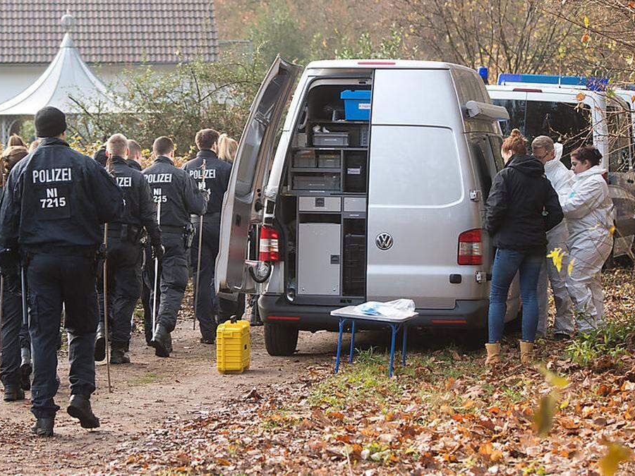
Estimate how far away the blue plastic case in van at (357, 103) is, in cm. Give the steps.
Opposite edges: (356, 89), (356, 120)
Actual size ≈ 27.7 cm
Apparent size = 120 - 89 = 31 px
Focal length ≈ 2350 px
Distance from the camera = focal length * actual size / apparent size = 2350 * 27.7 / 31 = 2099.8 cm
